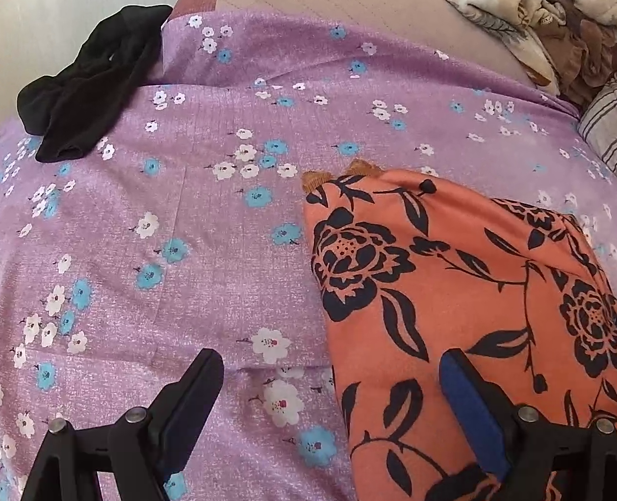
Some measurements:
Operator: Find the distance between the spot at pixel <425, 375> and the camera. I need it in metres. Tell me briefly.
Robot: 0.105 m or so.
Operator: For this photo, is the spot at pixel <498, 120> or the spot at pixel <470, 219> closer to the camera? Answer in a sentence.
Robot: The nearer one is the spot at pixel <470, 219>.
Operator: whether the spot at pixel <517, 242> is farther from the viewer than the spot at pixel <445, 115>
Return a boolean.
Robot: False
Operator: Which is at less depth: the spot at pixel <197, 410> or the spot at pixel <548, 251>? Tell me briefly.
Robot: Should be the spot at pixel <197, 410>.
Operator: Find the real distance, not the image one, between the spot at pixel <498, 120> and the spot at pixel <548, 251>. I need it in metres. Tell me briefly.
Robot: Straight line: 0.345 m.
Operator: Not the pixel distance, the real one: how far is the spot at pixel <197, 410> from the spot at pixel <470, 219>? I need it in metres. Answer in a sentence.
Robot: I'd say 0.190 m.
